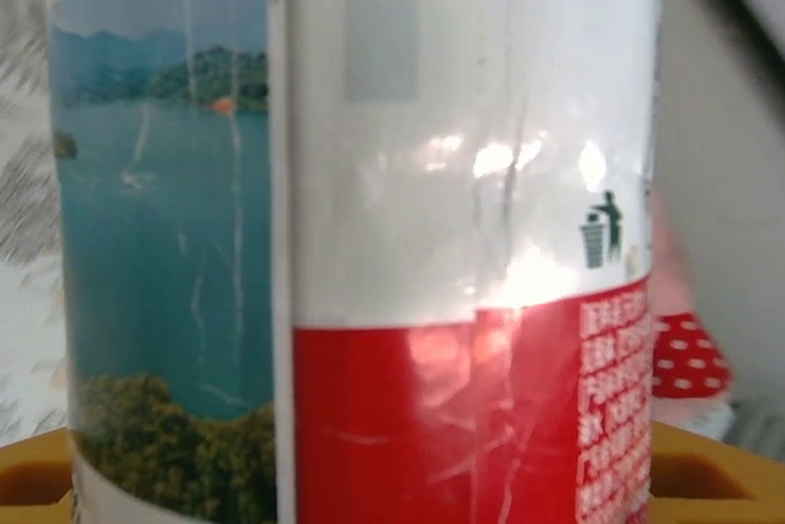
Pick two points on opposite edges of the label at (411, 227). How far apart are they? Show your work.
Physical span: about 6.0 cm
Opposite edges: (63, 227), (647, 227)
Apparent span = 647 - 63 = 584 px
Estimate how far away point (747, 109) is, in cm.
63.2
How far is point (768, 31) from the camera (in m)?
0.591
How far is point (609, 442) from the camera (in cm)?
5.5
